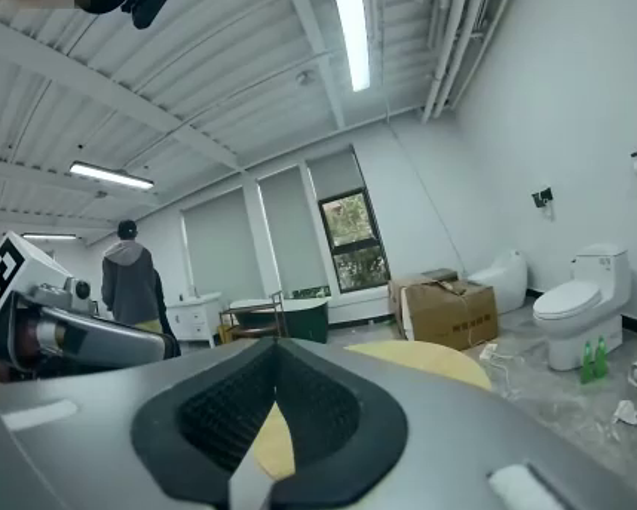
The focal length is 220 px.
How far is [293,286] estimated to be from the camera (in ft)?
11.237

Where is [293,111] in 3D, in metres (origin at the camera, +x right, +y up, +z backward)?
(-0.265, 1.772, -2.445)

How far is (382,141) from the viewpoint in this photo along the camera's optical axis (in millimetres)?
2949

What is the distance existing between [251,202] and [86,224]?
362.0 centimetres

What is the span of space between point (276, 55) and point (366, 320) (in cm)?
322.9

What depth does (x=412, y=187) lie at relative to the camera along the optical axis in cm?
288.8

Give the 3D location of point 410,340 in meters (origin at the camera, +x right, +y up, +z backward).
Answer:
(0.778, -0.715, -1.837)

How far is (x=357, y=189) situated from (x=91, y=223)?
17.141 ft

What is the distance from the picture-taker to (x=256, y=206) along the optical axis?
133.07 inches

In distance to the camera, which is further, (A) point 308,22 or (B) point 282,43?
(B) point 282,43

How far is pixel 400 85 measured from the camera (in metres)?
2.340

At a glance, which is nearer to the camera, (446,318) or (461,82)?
(446,318)

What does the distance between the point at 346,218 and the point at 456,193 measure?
153.4 centimetres

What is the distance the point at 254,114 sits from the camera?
89.67 inches

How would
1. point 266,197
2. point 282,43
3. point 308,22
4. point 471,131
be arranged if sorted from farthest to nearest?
point 266,197 > point 471,131 > point 282,43 > point 308,22

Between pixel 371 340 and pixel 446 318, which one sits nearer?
pixel 446 318

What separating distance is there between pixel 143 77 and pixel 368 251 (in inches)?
131.19

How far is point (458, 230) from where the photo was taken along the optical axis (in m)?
2.752

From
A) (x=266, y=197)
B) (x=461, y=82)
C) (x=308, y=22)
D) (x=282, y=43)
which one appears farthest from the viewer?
(x=266, y=197)

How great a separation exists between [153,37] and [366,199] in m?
3.048

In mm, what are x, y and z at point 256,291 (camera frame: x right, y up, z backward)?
(-976, -592, -3467)

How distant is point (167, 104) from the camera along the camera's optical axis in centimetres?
162.1

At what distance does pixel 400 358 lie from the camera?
672mm
